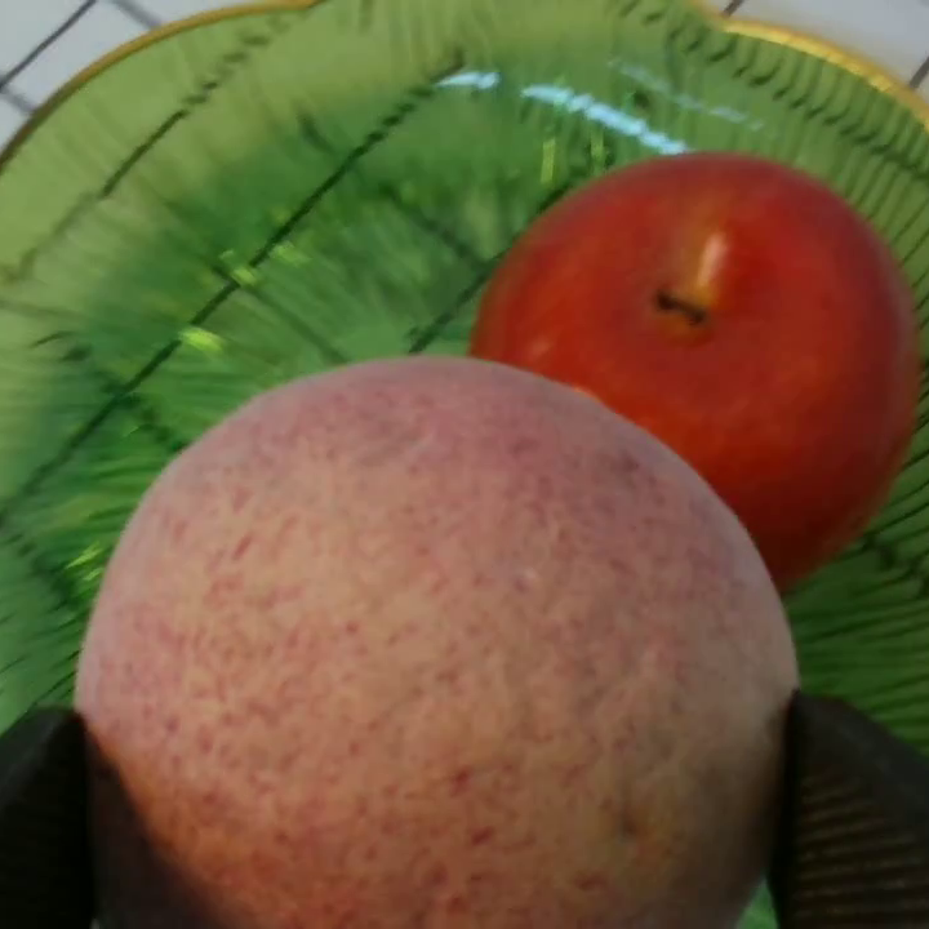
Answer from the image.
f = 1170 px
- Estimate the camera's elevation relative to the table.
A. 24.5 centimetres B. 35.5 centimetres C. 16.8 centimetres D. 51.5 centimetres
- A
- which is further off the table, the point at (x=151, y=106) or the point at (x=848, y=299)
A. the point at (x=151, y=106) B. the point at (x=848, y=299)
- B
